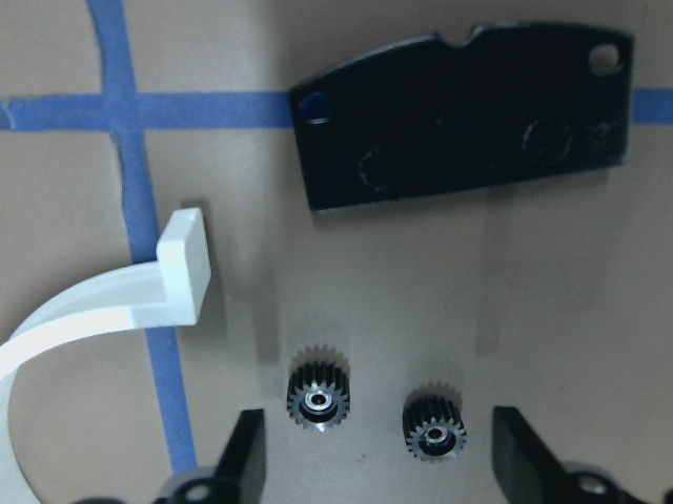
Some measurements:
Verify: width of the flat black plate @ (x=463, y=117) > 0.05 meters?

No

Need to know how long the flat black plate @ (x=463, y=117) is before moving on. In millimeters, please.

89 millimeters

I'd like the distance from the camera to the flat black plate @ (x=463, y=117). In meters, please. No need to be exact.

0.13 meters

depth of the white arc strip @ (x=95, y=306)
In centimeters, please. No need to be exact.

14 centimeters

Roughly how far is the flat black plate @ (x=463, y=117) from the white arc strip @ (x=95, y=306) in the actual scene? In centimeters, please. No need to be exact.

11 centimeters

